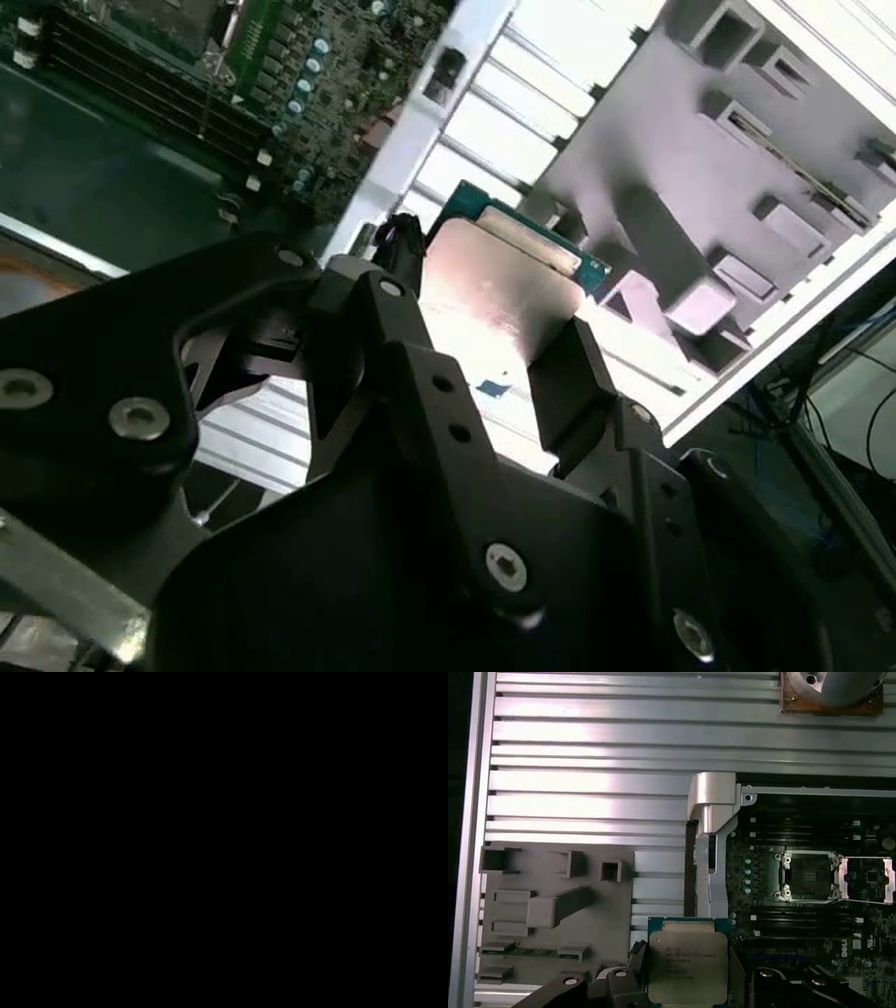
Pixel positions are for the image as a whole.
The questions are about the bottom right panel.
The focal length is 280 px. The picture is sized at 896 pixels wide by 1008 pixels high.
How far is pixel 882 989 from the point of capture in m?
0.39

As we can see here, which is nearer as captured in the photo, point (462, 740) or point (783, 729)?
point (783, 729)

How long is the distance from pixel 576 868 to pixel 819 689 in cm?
43.8

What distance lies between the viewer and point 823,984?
10.4cm

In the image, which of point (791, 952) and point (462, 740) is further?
point (462, 740)

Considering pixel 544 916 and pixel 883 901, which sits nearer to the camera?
pixel 544 916

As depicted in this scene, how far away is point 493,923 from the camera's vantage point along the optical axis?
15.68 inches

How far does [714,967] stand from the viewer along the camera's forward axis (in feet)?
0.48

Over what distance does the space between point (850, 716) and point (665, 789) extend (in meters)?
0.31

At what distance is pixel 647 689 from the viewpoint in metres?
0.43

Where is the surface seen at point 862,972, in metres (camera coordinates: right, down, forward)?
(0.271, 0.182, 0.389)

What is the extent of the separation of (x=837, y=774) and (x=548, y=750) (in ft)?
1.48

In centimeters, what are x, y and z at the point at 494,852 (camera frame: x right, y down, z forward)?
(-25.4, 1.3, 39.5)

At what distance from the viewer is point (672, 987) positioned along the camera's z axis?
0.15 m

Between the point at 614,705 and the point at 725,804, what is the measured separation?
0.29 meters

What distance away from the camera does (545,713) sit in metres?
0.43

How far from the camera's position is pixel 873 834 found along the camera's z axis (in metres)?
0.40
